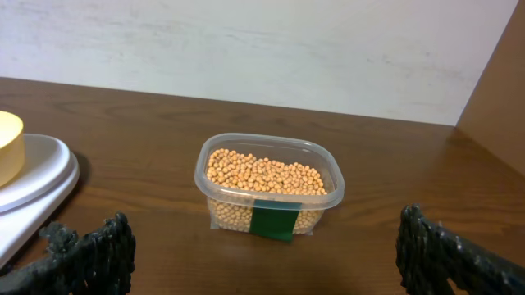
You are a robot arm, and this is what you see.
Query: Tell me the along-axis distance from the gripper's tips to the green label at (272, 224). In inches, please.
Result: ~5.8 in
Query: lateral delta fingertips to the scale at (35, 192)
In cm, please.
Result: Left by 22.9 cm
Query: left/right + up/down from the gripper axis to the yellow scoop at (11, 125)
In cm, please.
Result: Left by 26.0 cm / down by 2.4 cm
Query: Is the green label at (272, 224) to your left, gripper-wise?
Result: No
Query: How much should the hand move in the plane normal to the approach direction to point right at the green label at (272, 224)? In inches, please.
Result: Right by 0.5 in / down by 4.6 in
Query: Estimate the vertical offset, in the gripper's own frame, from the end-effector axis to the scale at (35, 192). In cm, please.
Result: Down by 8.3 cm
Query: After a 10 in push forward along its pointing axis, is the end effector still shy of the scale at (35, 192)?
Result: No
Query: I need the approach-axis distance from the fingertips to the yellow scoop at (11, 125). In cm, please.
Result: ~18.5 cm
